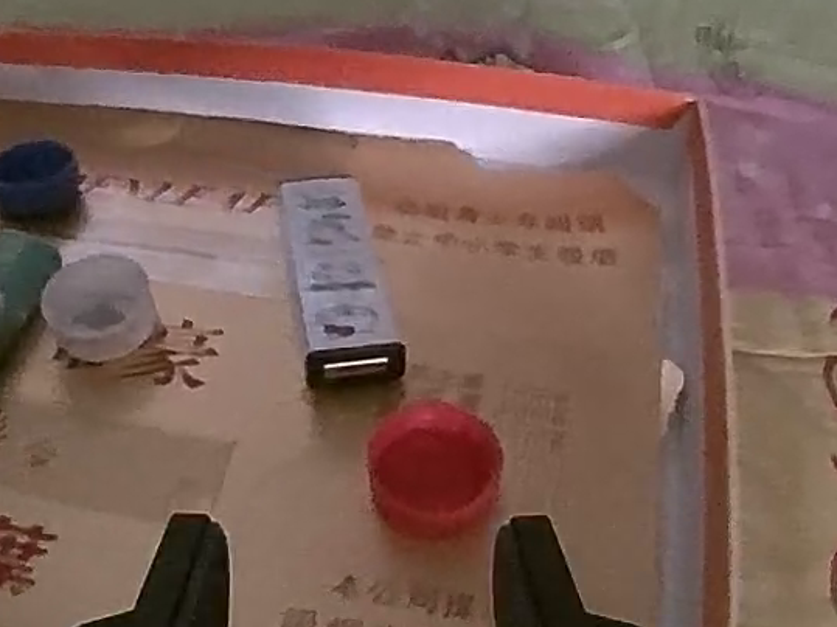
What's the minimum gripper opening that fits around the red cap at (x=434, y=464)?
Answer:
0.030 metres.
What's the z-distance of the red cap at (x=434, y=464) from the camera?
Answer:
0.216 metres.
